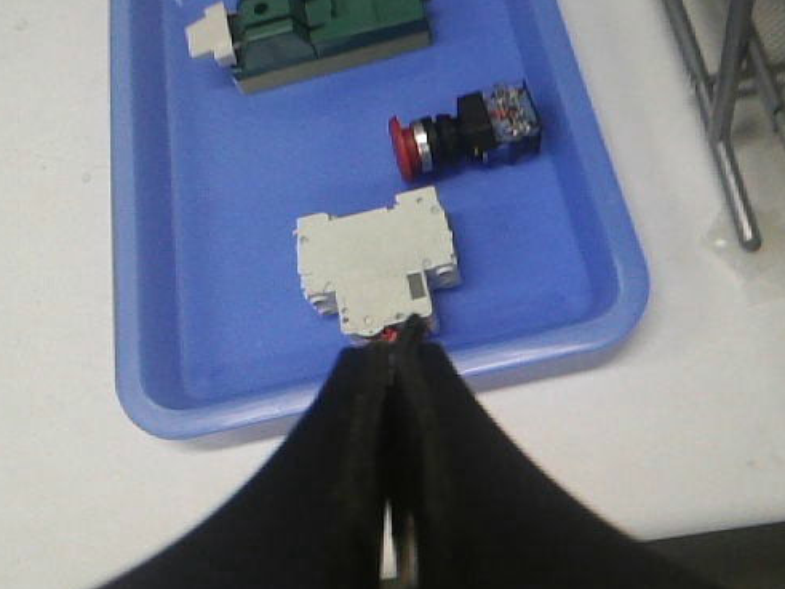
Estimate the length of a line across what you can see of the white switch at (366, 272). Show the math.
True size ≈ 7.4 cm
Edges: (303, 288), (454, 251)
Apparent size = sqrt((454 - 303)^2 + (288 - 251)^2) = 155 px
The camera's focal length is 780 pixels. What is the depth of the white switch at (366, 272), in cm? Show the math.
Depth = focal length * true size / apparent size = 780 * 7.4 / 155 = 37.2 cm
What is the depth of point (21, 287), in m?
0.449
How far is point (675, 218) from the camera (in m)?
0.399
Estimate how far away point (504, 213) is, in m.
0.413
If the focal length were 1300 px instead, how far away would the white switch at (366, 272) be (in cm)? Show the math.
Depth = focal length * true size / apparent size = 1300 * 7.4 / 155 = 62.1 cm
